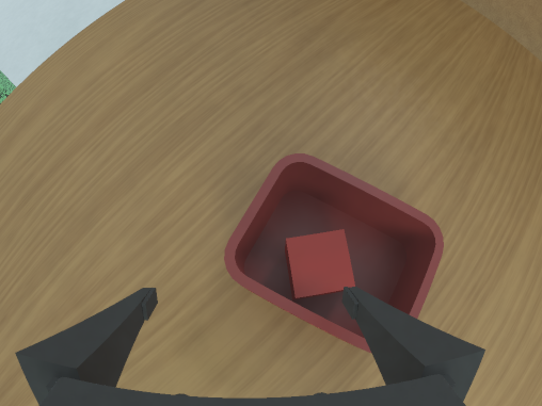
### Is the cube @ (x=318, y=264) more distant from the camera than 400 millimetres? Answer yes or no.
no

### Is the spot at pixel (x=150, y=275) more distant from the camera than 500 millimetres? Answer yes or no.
no

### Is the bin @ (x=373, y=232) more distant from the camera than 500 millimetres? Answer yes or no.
no

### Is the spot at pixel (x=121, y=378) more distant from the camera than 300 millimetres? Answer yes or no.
no

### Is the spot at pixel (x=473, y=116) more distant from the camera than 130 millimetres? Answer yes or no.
yes

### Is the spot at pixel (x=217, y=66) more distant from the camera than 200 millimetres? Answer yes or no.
yes

